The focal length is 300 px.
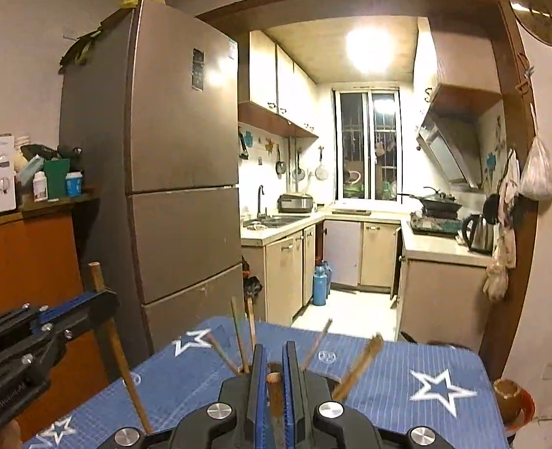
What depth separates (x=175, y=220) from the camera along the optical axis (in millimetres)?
973

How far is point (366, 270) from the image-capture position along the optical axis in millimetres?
2926

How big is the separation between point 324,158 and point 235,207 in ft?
7.675

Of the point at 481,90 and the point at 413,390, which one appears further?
the point at 481,90

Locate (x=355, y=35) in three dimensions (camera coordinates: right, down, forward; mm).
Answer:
(617, -1537, 2005)

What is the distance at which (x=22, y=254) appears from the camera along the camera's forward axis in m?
0.671

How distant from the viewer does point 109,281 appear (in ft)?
3.095

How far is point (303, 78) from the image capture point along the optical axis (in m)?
2.811

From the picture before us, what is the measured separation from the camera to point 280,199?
10.560 ft

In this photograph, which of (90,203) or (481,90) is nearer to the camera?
(90,203)

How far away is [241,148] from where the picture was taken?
8.458 ft

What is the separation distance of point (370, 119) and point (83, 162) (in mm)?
3087

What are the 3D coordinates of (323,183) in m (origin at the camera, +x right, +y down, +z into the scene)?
(0.541, -0.481, 3.440)

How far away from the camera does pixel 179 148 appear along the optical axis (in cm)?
96.8

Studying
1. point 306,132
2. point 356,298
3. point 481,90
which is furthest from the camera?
point 306,132

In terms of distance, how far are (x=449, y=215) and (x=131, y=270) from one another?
1948mm

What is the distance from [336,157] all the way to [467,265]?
2393mm

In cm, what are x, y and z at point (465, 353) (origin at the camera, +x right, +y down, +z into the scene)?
(47.5, 29.8, 58.7)

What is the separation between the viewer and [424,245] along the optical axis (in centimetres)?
155.8

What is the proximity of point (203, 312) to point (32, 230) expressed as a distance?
0.702 metres

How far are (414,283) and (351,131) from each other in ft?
7.884

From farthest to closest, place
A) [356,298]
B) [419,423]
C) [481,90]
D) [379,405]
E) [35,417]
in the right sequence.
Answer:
[356,298] > [481,90] > [35,417] > [379,405] > [419,423]

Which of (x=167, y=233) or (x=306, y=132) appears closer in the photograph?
(x=167, y=233)
